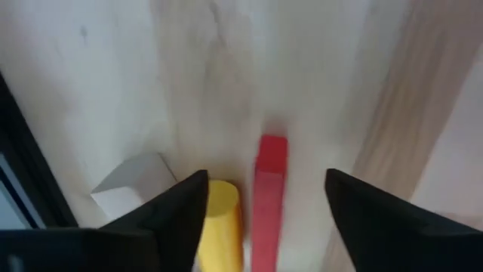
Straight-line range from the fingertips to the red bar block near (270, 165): 11 mm.
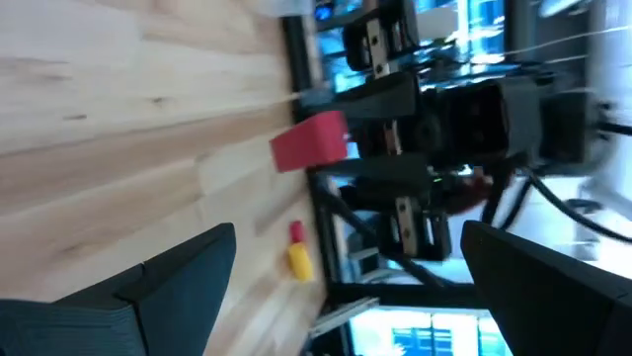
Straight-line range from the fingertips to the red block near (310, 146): 70 mm.
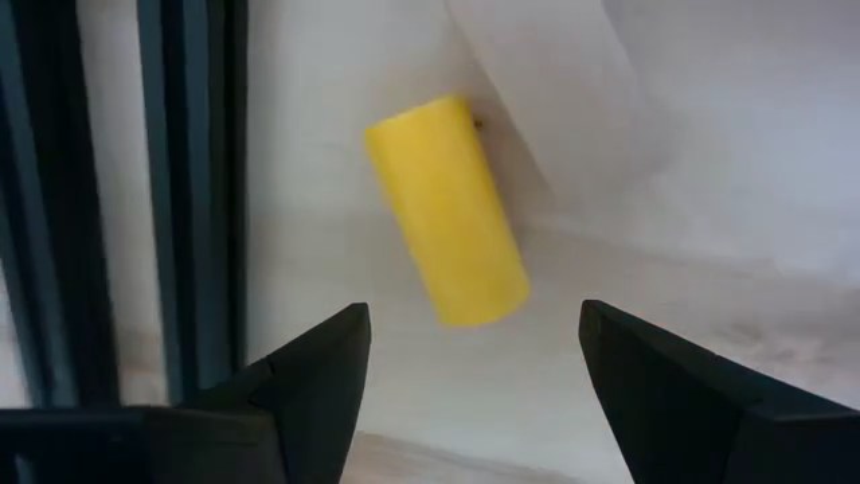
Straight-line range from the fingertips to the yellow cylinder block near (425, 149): 46 mm.
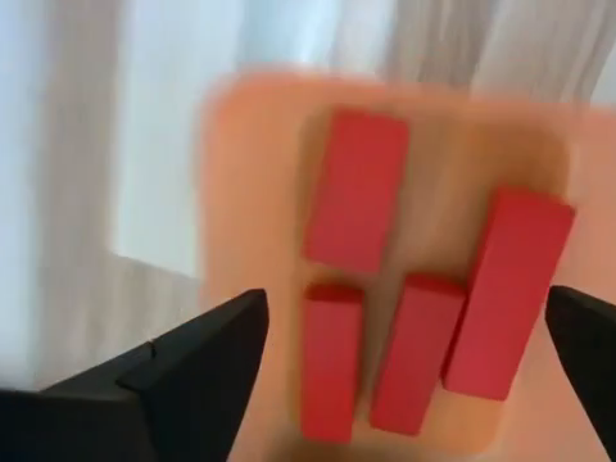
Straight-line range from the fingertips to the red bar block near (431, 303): 57 mm.
